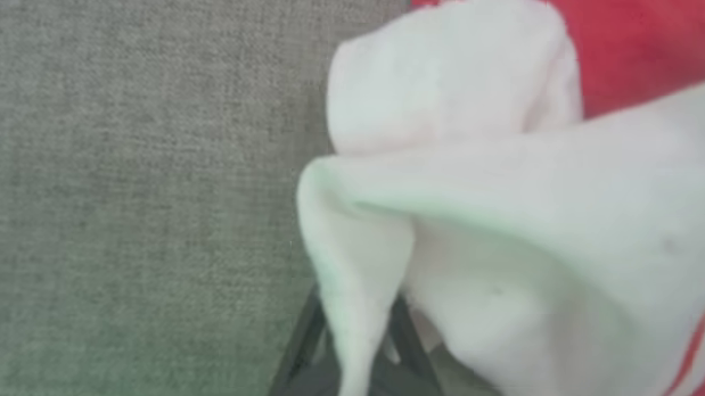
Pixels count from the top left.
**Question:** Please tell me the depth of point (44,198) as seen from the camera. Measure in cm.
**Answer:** It's about 10.2 centimeters away.

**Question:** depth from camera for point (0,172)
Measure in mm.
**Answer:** Roughly 102 millimeters from the viewpoint.

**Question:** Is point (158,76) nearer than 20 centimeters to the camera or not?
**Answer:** Yes

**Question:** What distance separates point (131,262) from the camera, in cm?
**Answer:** Somewhere near 10.1 centimeters.

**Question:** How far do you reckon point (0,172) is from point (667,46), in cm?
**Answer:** It comes to 15.3 centimeters.

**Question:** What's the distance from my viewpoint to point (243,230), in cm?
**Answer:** About 10.6 centimeters.

